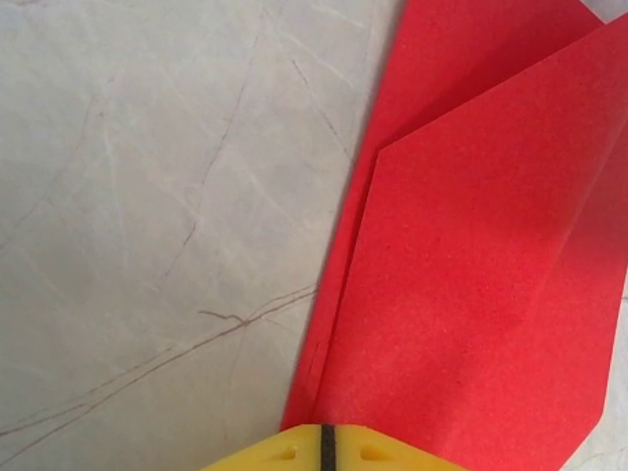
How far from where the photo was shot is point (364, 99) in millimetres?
100

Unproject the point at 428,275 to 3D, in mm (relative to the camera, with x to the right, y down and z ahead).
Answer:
(22, 8, 105)

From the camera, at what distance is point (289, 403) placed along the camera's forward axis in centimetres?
9.2

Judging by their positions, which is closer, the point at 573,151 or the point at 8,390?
the point at 8,390

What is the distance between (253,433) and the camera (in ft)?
0.290

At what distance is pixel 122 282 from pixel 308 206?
1.30 inches

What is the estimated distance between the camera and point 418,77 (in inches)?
4.15

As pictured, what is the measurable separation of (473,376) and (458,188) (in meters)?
0.040

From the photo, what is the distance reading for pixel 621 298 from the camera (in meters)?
0.144

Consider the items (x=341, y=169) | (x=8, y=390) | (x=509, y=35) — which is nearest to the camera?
(x=8, y=390)

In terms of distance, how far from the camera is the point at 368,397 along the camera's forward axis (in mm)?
99

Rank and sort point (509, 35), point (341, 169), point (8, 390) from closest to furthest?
point (8, 390)
point (341, 169)
point (509, 35)

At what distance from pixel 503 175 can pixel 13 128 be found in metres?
0.091

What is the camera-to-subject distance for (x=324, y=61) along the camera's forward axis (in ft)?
0.314

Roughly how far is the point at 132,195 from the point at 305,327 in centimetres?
3.6

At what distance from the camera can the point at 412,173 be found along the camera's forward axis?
0.104m

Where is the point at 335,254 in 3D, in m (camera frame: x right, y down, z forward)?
(0.004, 0.003, 0.096)

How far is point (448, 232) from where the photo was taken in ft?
0.352

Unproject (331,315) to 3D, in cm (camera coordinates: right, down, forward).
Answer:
(0.3, 1.4, 9.6)

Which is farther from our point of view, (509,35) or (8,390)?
(509,35)

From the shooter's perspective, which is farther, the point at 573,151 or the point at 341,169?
the point at 573,151

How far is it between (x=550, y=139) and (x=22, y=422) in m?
0.115
